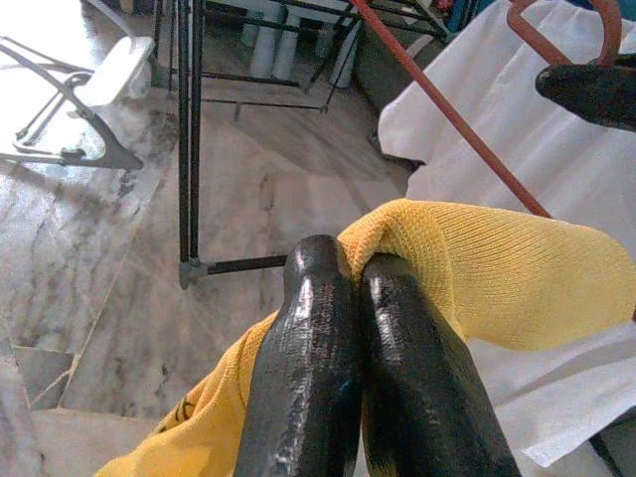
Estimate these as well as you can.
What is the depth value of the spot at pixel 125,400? Looks like 701 mm.
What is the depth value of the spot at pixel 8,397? Looks like 651 mm.
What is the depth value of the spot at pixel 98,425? Looks like 667 mm.
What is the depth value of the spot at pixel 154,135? Looks like 1111 mm.
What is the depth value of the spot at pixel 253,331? Looks like 106 mm.
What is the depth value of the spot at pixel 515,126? Looks like 435 mm.
